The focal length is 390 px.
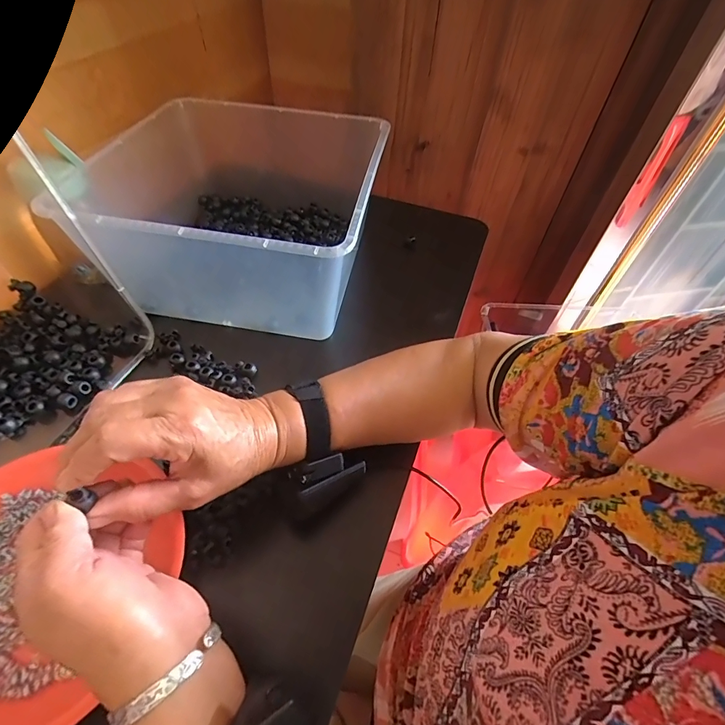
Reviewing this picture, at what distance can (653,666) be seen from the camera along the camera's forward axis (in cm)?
16.2

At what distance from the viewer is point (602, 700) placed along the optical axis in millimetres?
168

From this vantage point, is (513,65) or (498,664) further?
(513,65)

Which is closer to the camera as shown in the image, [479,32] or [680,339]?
[680,339]

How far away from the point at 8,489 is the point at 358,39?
642mm

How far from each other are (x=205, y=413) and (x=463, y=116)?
1.975 feet

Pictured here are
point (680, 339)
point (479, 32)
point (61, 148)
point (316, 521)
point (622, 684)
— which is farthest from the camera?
point (479, 32)

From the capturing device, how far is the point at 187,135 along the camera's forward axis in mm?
541

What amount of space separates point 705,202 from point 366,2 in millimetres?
575

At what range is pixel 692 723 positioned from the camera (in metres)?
0.144

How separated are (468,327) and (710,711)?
85.2cm

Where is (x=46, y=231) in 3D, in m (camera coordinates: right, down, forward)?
(-0.359, -0.149, 0.445)

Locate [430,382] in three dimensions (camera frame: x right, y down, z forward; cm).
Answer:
(5.8, 1.7, 33.5)

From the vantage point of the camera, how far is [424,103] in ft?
1.922

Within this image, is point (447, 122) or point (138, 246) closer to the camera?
point (138, 246)

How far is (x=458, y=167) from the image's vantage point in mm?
662

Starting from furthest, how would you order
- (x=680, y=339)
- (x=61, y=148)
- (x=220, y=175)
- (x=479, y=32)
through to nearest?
(x=220, y=175)
(x=479, y=32)
(x=61, y=148)
(x=680, y=339)

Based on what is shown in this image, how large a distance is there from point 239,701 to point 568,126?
0.913 m

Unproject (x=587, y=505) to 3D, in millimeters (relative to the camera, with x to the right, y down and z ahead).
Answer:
(124, 79, 216)

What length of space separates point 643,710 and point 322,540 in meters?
0.243

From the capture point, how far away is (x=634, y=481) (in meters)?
0.204

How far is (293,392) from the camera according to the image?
31.7cm

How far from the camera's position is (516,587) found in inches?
8.91
